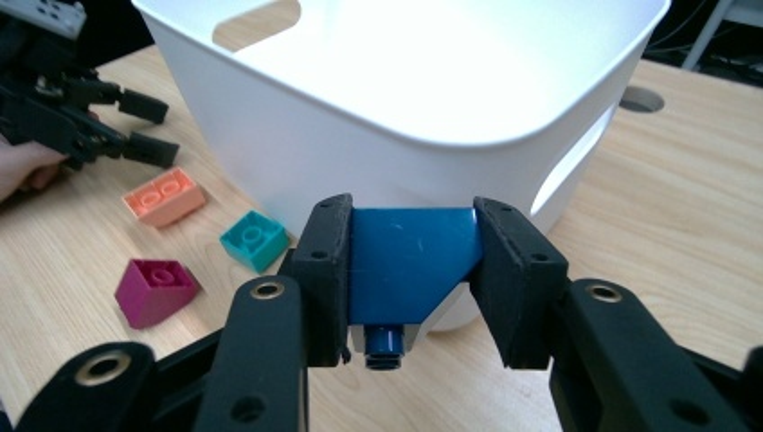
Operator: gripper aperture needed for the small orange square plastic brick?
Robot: About 4.9 centimetres
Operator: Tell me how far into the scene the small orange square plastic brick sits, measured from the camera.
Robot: About 29.7 centimetres
